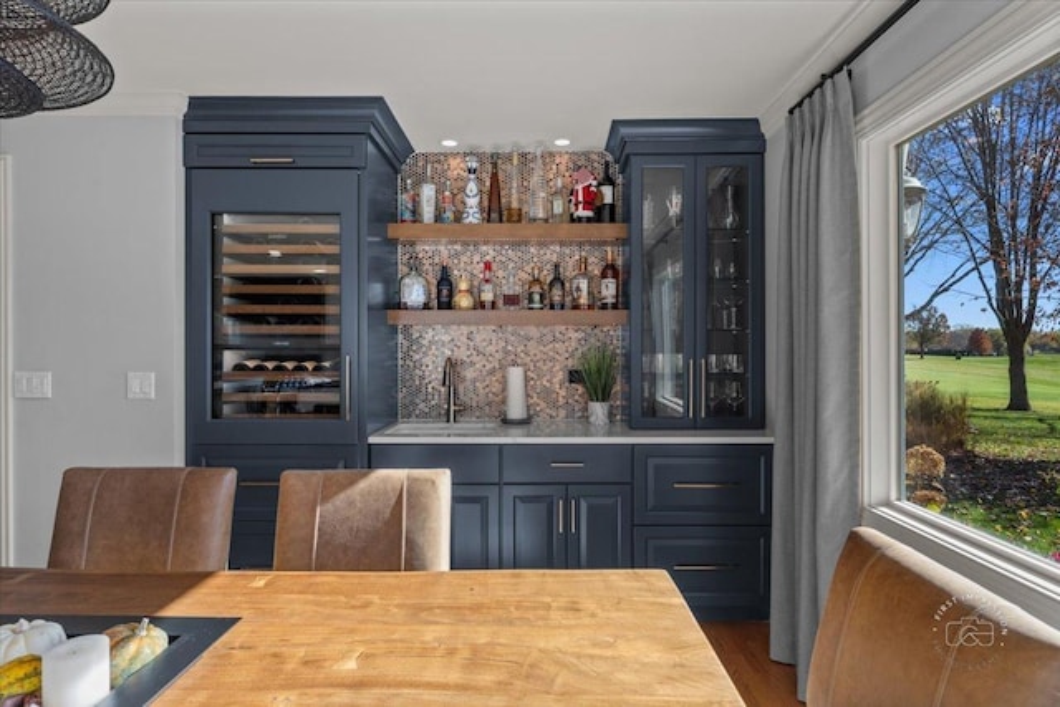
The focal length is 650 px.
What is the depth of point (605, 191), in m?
3.508
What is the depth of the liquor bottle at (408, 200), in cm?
354.7
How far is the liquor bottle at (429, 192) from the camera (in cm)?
353.7
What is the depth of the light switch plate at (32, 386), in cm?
295.1
